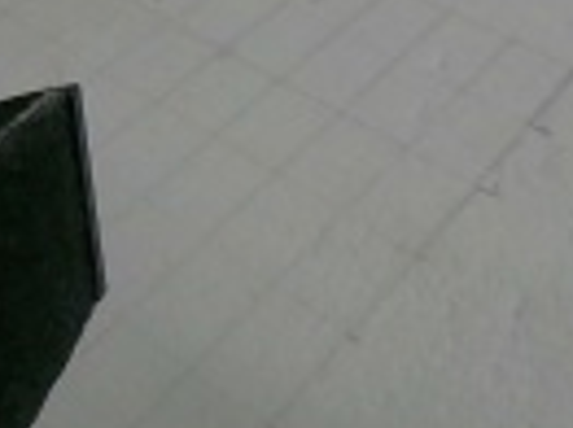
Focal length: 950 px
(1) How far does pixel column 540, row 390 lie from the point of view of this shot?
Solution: 7.1in
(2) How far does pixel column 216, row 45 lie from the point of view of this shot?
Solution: 9.8in
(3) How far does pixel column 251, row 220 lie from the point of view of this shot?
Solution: 8.4in
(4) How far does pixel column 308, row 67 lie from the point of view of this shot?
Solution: 9.5in
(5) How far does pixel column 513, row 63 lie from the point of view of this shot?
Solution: 9.4in
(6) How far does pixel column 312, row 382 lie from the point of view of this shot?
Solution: 7.4in
